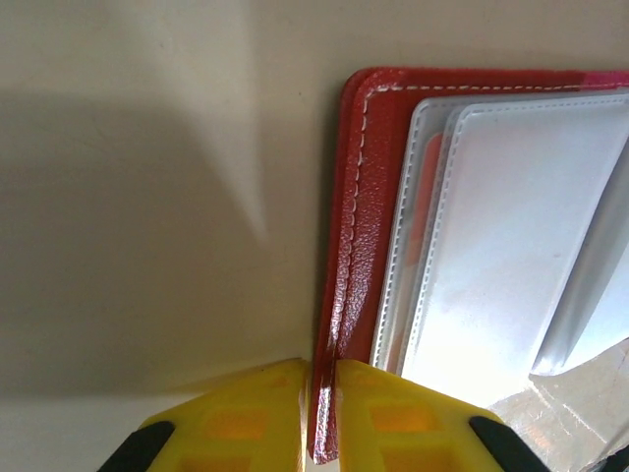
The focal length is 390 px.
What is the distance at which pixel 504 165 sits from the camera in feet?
0.26

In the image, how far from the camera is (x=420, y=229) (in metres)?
0.08

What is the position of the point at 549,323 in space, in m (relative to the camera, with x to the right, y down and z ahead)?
(0.077, 0.029, 0.125)

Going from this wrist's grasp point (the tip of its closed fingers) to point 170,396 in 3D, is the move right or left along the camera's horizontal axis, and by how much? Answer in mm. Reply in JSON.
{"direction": "left", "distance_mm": 31}

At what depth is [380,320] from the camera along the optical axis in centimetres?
8.7

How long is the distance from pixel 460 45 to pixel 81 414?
0.10 metres

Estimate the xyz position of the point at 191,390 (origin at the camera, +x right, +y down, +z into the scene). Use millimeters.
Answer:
(-26, 33, 81)

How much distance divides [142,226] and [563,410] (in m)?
0.22

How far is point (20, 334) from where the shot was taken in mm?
61

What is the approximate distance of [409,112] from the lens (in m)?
0.07

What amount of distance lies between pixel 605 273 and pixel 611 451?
257mm

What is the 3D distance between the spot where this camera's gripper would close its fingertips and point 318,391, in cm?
0.3

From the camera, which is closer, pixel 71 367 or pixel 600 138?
pixel 71 367

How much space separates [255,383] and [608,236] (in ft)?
0.35

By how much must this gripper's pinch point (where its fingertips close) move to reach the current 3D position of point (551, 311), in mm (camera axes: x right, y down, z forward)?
(73, -11, 27)

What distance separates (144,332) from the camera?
0.231 feet

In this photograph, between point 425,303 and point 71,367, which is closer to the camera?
point 71,367

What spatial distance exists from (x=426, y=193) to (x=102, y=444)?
3.24 inches

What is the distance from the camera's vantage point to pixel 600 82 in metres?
0.09

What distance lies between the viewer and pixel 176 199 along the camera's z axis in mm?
62

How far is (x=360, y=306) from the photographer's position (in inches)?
3.31

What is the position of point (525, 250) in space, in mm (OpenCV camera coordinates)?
(53, 4, 98)

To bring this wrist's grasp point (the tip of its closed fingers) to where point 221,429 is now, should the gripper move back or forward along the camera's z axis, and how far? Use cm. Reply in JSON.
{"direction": "back", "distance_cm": 2.6}
